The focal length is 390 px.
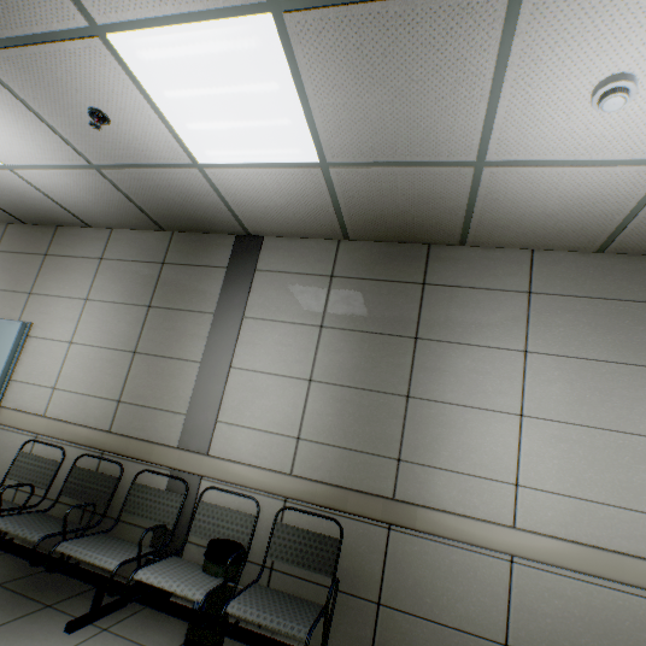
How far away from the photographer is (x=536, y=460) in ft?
8.86

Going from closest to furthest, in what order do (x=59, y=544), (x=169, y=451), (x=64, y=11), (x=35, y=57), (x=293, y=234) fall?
1. (x=64, y=11)
2. (x=35, y=57)
3. (x=59, y=544)
4. (x=169, y=451)
5. (x=293, y=234)

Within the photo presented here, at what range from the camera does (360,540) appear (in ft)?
9.09

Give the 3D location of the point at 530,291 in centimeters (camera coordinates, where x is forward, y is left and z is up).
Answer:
(310, -165, 25)

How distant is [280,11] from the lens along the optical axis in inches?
71.4

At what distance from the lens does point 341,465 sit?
2977 millimetres

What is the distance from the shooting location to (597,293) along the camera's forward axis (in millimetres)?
2989

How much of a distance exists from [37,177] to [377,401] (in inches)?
146

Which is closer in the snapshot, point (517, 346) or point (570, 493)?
point (570, 493)

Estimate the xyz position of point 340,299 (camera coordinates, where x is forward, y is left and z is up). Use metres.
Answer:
(3.45, -0.15, 0.20)

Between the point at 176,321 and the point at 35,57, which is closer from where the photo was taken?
the point at 35,57

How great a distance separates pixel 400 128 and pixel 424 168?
358mm

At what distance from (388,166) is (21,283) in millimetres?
4361

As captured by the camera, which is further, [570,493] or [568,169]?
[570,493]

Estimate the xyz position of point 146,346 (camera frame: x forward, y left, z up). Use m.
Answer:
(3.75, 1.74, -0.24)

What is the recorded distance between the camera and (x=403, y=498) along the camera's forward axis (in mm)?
2807

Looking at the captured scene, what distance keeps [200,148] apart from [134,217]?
1613 millimetres

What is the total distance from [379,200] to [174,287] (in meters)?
2.23

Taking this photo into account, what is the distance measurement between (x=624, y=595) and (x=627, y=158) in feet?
8.55

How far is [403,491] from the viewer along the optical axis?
282 centimetres

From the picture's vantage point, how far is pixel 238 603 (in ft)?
7.33

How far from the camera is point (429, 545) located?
267 cm

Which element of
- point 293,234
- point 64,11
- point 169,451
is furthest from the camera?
point 293,234
